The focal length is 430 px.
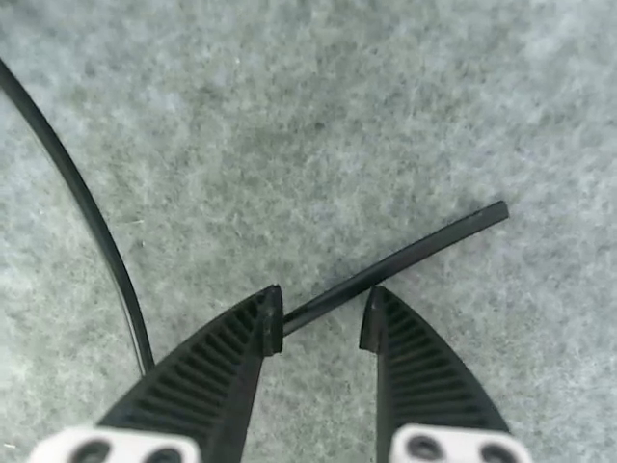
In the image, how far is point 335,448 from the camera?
136mm

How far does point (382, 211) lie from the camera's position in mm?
122

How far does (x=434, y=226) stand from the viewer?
12.3 cm

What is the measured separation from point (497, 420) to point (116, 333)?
108 mm

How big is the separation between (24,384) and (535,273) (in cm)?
16.0

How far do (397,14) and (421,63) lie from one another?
0.045ft

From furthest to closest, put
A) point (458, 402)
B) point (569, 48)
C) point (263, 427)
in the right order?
1. point (263, 427)
2. point (569, 48)
3. point (458, 402)

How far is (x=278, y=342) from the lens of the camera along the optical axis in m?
0.12

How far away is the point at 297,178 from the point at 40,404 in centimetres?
11.0

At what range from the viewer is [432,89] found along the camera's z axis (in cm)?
11.6

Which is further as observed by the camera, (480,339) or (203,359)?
(480,339)

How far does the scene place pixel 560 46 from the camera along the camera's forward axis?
4.43 inches

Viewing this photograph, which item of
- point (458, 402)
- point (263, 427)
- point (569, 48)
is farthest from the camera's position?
point (263, 427)

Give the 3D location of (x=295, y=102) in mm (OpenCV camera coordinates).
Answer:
(-6, -35, 118)

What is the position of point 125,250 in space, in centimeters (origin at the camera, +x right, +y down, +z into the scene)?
(-5.7, 0.5, 12.8)

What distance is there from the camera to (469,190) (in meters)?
0.12

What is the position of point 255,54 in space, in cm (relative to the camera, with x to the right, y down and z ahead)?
(-1.7, -4.8, 11.7)

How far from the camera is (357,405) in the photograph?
13.4 centimetres

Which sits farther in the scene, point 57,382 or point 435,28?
point 57,382

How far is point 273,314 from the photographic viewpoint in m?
0.11

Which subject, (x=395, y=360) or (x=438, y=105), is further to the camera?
(x=438, y=105)

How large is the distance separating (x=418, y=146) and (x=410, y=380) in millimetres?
62
